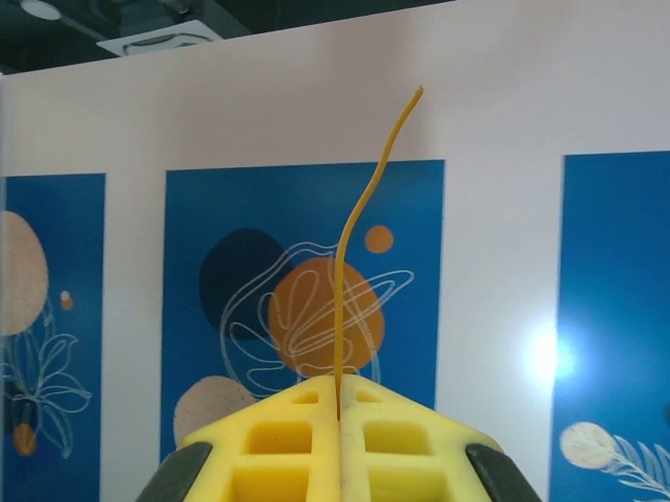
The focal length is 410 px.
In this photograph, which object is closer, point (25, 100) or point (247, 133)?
point (247, 133)

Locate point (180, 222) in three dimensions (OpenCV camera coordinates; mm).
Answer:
(-229, -43, 618)

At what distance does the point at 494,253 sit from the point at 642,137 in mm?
183

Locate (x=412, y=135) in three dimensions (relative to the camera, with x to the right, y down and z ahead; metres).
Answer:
(0.096, -0.139, 0.495)

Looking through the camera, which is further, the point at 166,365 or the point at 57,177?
the point at 57,177

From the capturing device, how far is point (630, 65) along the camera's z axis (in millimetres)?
415

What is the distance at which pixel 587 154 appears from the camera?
1.408 feet

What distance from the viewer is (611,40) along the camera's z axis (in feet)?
1.380

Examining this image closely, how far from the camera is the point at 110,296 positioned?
0.669m

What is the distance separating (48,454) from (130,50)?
3119 millimetres

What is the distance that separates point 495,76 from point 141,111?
51.7 cm

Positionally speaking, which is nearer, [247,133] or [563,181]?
[563,181]

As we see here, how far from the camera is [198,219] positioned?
0.606 m

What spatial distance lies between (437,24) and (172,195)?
0.433m

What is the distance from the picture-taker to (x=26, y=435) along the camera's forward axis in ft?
2.446

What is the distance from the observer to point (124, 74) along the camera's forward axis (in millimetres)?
654

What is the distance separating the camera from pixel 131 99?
0.649 metres

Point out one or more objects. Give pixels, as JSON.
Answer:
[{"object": "yellow cable", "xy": [343, 241]}]
